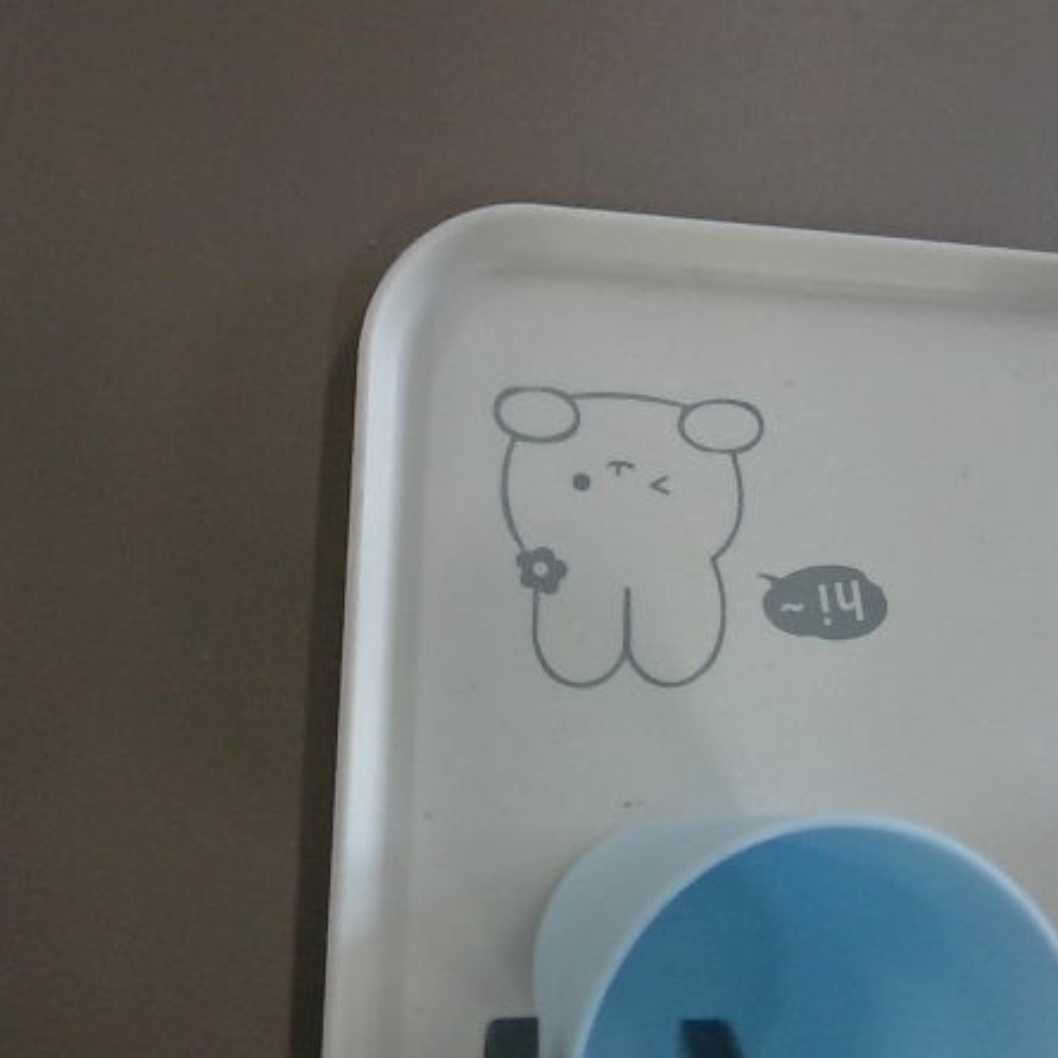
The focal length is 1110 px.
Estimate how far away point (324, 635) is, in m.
0.225
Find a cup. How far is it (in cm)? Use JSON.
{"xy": [842, 937], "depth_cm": 21.5}
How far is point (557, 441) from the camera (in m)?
0.238
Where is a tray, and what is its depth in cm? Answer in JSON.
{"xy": [747, 517], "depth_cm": 24.2}
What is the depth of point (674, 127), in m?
0.255
